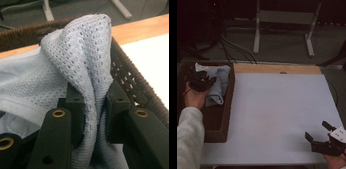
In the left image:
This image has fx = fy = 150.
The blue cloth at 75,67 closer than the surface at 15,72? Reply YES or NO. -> YES
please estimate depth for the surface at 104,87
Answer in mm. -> about 92 mm
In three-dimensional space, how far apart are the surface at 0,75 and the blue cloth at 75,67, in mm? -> about 81 mm
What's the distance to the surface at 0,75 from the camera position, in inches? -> about 5.2 in
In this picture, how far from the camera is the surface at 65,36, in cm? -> about 8.9 cm
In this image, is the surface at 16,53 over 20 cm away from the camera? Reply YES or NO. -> YES
